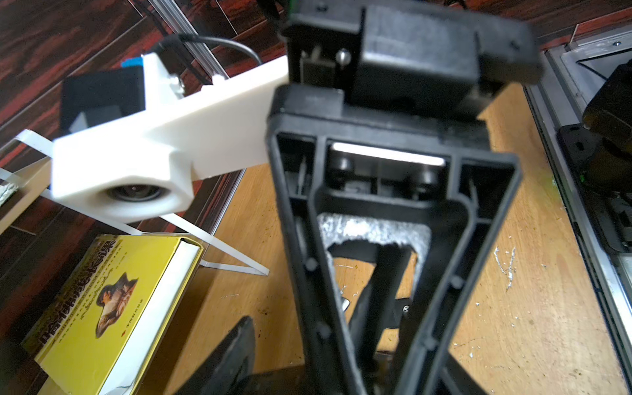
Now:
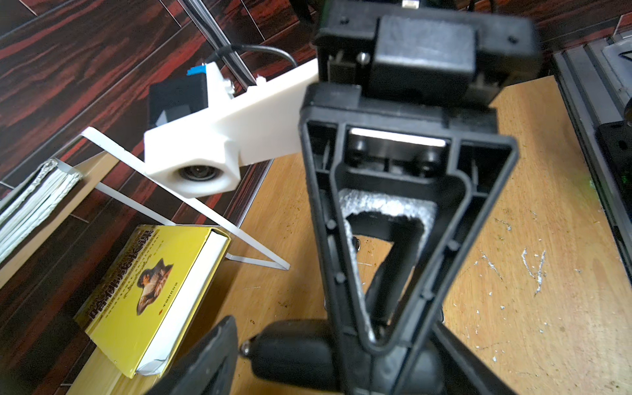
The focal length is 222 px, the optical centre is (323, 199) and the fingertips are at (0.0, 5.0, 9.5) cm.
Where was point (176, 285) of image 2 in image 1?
[141, 302]
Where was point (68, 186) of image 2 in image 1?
[2, 199]
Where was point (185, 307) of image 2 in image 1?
[153, 326]
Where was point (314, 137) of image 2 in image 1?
[286, 153]
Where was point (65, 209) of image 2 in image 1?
[1, 224]
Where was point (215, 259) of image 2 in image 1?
[186, 271]
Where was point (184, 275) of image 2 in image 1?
[150, 291]
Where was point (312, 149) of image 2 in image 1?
[284, 169]
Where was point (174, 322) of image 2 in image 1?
[140, 343]
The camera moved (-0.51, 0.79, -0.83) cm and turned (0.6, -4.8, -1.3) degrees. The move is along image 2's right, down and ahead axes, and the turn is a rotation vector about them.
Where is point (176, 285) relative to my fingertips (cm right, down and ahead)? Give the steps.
Match in image 1: (141, 302)
Lens distortion: small, but non-square pixels can throw off triangulation
Estimated depth ≈ 27.9 cm
Right of the camera ≈ -18.7 cm
Down from the camera ≈ 10.1 cm
Offset = (right, down, depth) - fingertips = (-18.7, 10.1, 27.9) - (0.0, 5.0, 9.5) = (-18.7, 5.1, 18.4) cm
Would the fingertips close on that exact spot? no
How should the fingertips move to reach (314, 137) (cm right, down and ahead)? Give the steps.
Match in image 1: (286, 153)
Lens distortion: small
Without the rotation = (286, 153) rotated by (-0.6, 4.8, 1.3) degrees = (306, 155)
Shift in y = 155 - 137 = 18 px
Pixels from centre = 155 - 199 = -44 px
Depth = (focal length · move down - pixels from centre · move ahead) / shift = (222 · 0.79 - (-44) · (-0.83)) / 18 = (175.38 - 36.52) / 18 = 138.86 / 18 = 7.7 cm
Right of the camera = (x - centre x) · depth / focal length = (314 - 323) · 7.7 / 222 = -0.3 cm
Down from the camera = (y - centre y) · depth / focal length = (137 - 199) · 7.7 / 222 = -2.2 cm
Offset = (right, down, depth) - fingertips = (-0.3, -2.2, 7.7) - (0.0, 5.0, 9.5) = (-0.3, -7.2, -1.8) cm
Would the fingertips close on that exact spot? no
